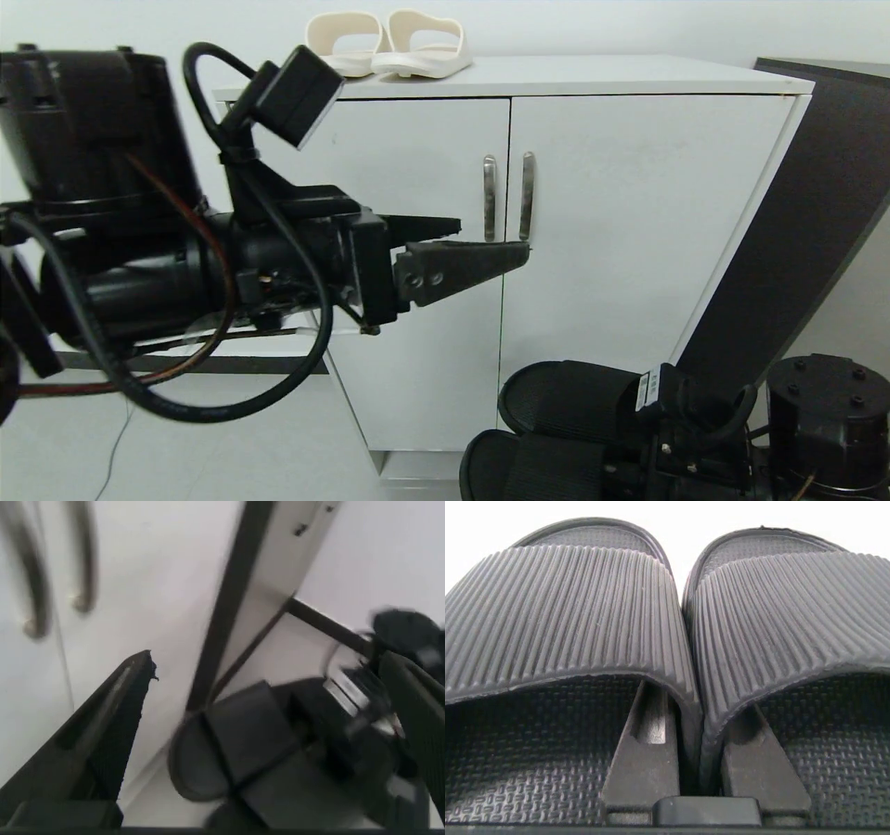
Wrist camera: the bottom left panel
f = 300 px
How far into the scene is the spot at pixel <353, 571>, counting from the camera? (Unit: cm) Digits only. 122.1
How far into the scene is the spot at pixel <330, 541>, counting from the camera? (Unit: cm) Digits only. 120.3
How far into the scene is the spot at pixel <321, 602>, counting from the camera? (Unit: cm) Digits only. 136.0
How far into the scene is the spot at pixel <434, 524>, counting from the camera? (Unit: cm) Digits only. 100.8
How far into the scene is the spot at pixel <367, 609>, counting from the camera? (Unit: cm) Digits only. 127.6
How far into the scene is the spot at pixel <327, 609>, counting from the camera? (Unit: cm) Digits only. 136.4
